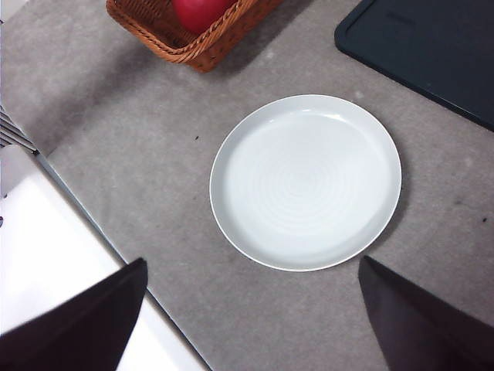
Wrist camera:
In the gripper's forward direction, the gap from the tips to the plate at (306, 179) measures 225 mm.
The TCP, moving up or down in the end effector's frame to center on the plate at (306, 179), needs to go 51 mm down.
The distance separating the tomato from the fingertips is 394 mm.
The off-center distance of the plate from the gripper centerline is 53 mm right.
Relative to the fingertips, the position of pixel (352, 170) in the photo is higher.
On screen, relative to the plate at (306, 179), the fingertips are lower.
